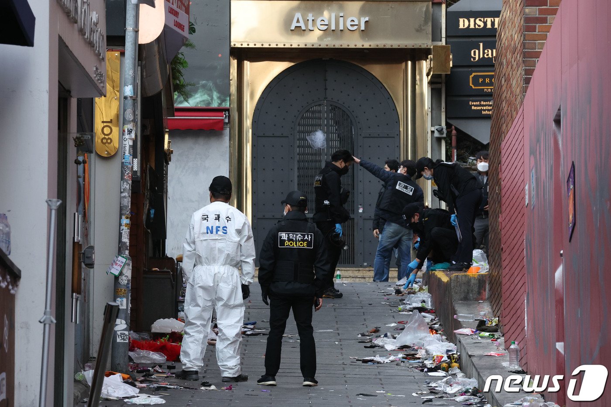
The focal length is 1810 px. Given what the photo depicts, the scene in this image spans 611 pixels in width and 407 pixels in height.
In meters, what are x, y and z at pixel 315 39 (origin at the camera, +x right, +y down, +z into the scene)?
(0.22, -3.46, 38.25)

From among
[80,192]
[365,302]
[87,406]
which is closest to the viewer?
[87,406]

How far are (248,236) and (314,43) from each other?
20.8 m

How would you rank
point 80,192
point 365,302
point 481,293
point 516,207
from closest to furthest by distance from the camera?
point 80,192 < point 516,207 < point 481,293 < point 365,302

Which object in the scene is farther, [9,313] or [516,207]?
[516,207]

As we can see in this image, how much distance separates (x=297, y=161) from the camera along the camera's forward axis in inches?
1528

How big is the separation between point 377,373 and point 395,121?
827 inches

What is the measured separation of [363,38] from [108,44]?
19614 mm

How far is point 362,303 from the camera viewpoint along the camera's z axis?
26.4m

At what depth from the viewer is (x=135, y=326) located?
21.9m

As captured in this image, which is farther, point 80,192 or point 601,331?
point 80,192

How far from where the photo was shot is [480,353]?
16.9m

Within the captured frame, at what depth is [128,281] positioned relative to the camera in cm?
1697

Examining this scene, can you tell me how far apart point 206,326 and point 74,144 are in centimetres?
429

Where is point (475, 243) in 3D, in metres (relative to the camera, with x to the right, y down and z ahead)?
(2.34, 0.55, 24.98)

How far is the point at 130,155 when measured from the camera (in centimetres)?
1711

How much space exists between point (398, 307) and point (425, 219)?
132 cm

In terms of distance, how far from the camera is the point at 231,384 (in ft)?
56.1

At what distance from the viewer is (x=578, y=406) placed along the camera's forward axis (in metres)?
10.8

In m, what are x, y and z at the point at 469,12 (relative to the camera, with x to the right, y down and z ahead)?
(3.50, -4.07, 38.59)

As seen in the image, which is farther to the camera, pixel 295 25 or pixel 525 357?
pixel 295 25

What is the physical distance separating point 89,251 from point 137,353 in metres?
5.81

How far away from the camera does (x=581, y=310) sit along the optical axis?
10805mm
